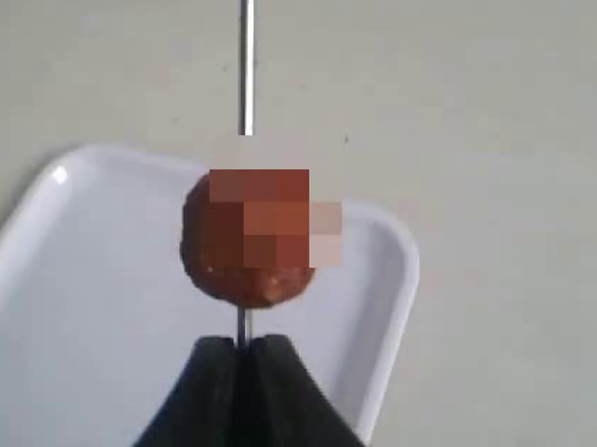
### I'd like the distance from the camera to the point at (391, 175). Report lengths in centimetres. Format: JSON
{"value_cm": 32.9}

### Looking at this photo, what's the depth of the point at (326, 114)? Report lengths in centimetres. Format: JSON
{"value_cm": 35.3}

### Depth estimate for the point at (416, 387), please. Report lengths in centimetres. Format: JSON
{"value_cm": 27.8}

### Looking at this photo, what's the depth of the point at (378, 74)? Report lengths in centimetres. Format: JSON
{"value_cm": 36.3}

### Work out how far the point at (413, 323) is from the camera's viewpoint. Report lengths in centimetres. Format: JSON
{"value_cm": 29.1}

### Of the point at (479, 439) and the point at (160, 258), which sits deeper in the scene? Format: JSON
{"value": "point at (160, 258)"}

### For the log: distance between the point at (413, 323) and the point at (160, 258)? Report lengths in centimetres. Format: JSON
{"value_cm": 11.6}

